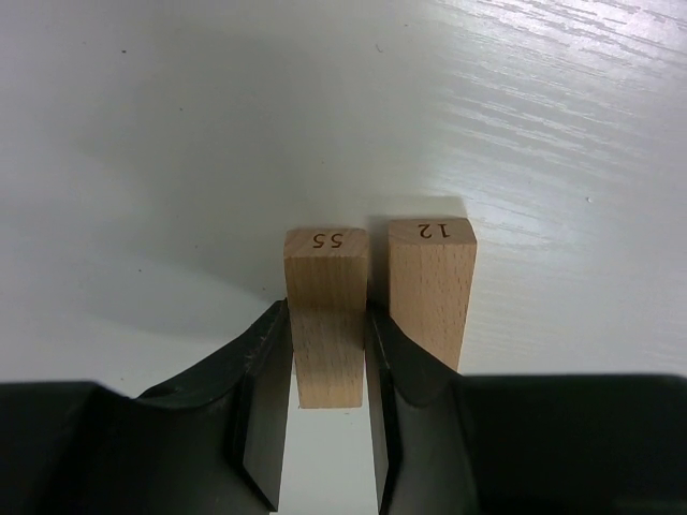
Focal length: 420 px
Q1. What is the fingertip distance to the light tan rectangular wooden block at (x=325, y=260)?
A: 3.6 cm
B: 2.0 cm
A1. A: 3.6 cm

